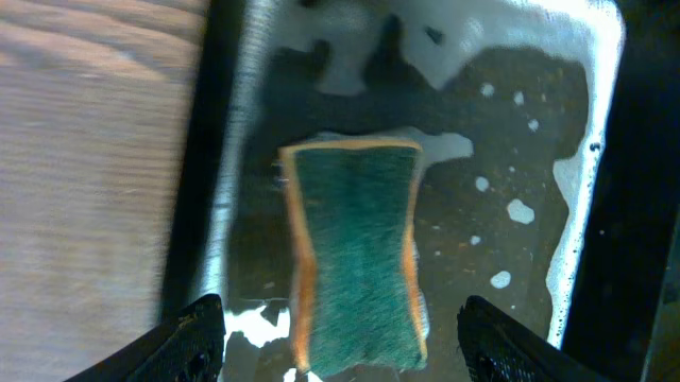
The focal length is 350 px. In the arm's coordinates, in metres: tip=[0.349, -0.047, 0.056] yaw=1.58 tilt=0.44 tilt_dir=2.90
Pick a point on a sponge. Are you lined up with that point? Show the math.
Sponge: at (359, 323)
Going straight down, the gripper lands at: (329, 277)
Error right in the image ≈ 0.012 m
Error up in the image ≈ -0.018 m
Image right, in the arm's axes = (cos(yaw), sin(yaw)) = (cos(1.58), sin(1.58)) = (-0.009, 1.000)
Image up, in the arm's axes = (-sin(yaw), cos(yaw)) = (-1.000, -0.009)
Move = error right · image right + error up · image up = 0.012 · (-0.009, 1.000) + (-0.018) · (-1.000, -0.009) = (0.018, 0.012) m
Target = tip + move = (0.349, -0.047) + (0.018, 0.012) = (0.367, -0.035) m
Distance to move = √(0.018² + 0.012²) = 0.022 m
Lined up (within 0.02 m)? 0.022 ≥ 0.02, so no
